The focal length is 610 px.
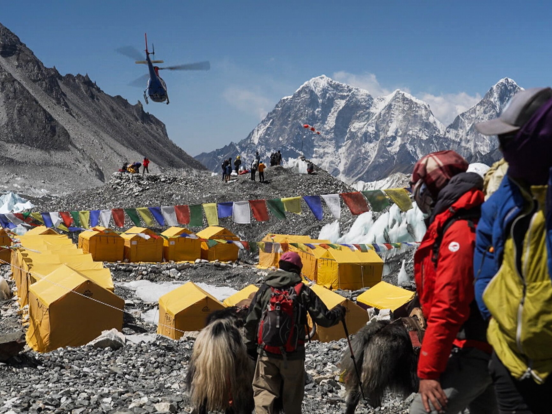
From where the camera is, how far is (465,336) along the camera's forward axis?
247 centimetres

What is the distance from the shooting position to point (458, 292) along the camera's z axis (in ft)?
7.42

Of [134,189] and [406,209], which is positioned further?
[134,189]

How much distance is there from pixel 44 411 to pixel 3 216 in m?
16.1

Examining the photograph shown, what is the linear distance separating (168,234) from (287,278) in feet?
63.2

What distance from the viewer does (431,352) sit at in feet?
7.42

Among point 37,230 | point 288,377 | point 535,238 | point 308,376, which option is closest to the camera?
point 535,238

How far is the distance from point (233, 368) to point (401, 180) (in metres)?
51.4

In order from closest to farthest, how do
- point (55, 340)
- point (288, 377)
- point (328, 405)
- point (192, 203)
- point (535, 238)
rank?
point (535, 238) < point (288, 377) < point (328, 405) < point (55, 340) < point (192, 203)

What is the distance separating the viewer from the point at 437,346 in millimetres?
2254

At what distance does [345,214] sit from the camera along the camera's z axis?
2794 cm

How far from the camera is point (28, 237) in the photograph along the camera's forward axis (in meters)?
19.6

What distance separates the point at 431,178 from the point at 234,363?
270 centimetres

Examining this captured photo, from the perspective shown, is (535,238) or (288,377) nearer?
(535,238)

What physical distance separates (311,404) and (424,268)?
3429mm

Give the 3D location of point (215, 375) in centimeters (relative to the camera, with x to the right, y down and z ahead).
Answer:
(-46, 129, 466)

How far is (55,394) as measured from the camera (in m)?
5.72

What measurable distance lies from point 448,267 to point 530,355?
557 millimetres

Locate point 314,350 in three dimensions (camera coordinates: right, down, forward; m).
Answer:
(0.56, 2.10, 8.86)

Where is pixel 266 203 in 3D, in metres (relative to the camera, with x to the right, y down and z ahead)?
(-0.21, -0.09, 13.82)

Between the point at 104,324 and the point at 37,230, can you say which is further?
the point at 37,230

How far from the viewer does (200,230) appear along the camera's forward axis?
87.8ft

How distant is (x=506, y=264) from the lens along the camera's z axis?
73.8 inches
